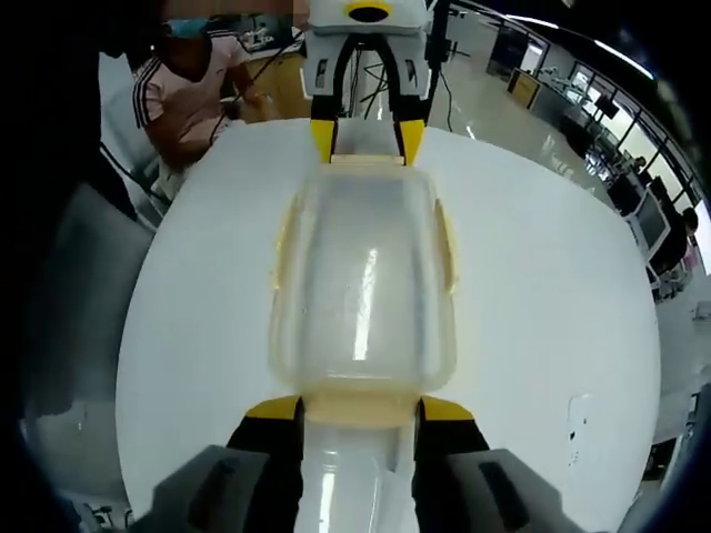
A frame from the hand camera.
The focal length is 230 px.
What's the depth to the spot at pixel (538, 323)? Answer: 0.211 m.
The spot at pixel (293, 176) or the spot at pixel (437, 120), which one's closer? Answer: The spot at pixel (293, 176).
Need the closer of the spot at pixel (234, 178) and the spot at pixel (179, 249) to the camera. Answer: The spot at pixel (179, 249).
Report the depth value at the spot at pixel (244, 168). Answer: 0.290 m.
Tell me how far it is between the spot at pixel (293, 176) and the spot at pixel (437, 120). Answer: 2.199 m.
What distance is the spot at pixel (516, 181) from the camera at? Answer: 0.307 m.
